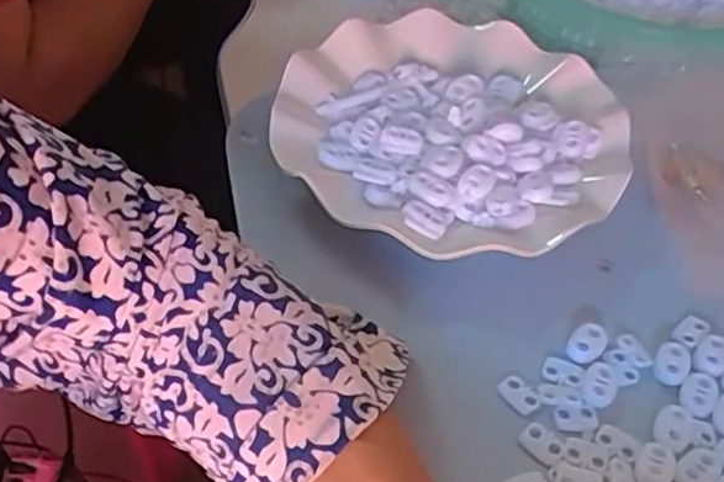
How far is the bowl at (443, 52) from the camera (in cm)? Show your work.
Edges: (268, 134), (631, 134)
Real span ≈ 19.3 cm
Span in the image = 631 - 268 = 363 px
Focal length ≈ 740 px
Distance = focal length × real span / span in the image = 740 × 19.3 / 363 = 39.3 cm
